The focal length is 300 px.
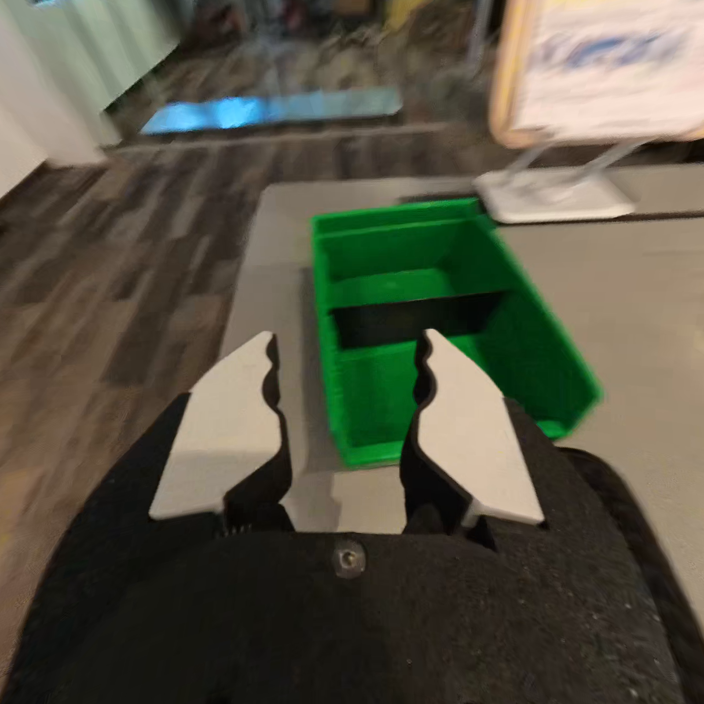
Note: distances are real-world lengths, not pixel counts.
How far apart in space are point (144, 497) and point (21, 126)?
358.2cm

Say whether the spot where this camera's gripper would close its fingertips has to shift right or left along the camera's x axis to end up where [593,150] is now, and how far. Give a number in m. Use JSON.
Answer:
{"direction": "right", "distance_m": 1.697}

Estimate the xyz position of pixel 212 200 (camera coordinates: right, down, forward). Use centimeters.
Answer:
(-92.7, -101.0, 196.8)

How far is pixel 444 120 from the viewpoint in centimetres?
250.4

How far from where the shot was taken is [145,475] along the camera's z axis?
66mm

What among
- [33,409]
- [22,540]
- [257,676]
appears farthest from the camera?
[33,409]

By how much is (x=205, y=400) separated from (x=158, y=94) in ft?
15.624

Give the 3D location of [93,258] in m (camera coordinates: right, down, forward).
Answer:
(-1.469, -0.531, 1.680)

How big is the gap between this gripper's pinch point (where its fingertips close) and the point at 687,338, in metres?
0.478

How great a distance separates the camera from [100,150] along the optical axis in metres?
2.525

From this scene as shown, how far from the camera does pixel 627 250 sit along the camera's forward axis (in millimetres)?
464

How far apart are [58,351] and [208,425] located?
1768mm

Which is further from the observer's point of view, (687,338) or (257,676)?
(687,338)

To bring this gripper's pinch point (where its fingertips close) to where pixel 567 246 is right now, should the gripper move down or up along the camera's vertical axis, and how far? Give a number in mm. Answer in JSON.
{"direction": "up", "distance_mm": 161}

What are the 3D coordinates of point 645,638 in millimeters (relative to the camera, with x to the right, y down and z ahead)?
(44, 43, 45)

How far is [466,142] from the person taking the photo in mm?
2246

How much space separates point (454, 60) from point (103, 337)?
453.6 cm

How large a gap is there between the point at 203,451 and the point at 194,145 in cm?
325.1

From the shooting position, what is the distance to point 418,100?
2.795 metres

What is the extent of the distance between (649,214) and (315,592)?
75.4 cm

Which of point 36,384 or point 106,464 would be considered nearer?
point 106,464

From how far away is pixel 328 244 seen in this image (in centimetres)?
40.1

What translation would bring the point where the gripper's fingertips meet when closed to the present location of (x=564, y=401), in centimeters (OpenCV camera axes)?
(18.9, 5.2, 11.7)

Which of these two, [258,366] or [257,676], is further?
[258,366]

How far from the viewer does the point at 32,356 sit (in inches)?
51.39

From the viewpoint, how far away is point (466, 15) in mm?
3415

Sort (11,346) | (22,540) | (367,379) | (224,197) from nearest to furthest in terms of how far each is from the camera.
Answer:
1. (367,379)
2. (22,540)
3. (11,346)
4. (224,197)
